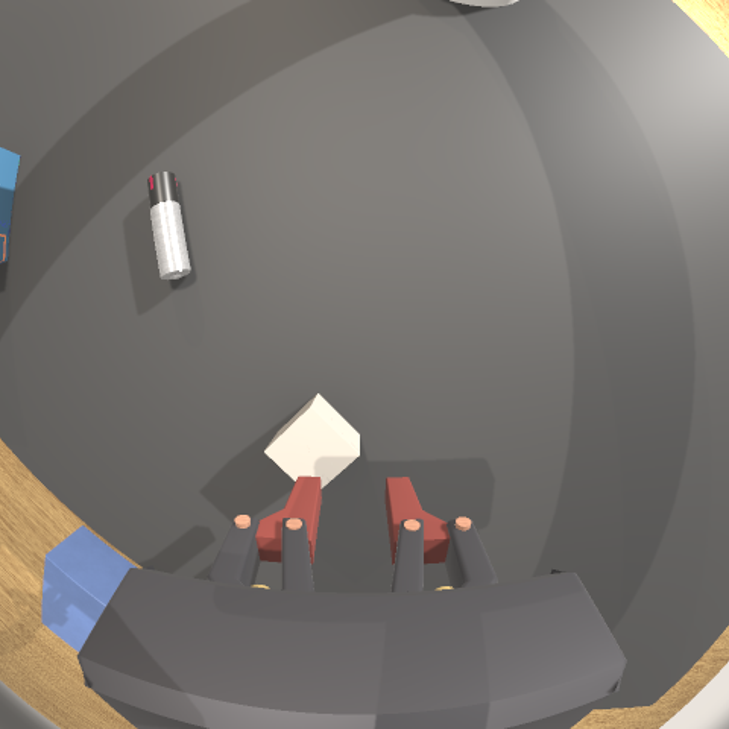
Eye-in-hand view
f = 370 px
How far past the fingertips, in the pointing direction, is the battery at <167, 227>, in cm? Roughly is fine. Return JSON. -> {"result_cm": 4}
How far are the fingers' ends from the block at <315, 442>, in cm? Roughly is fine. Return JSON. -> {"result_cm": 2}
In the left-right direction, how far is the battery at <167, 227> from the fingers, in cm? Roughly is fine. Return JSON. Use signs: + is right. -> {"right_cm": -8}
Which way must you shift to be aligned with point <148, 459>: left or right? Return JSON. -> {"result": "left"}
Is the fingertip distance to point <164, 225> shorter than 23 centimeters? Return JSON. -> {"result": true}
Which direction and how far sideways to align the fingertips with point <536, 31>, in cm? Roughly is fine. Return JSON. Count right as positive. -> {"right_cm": 11}
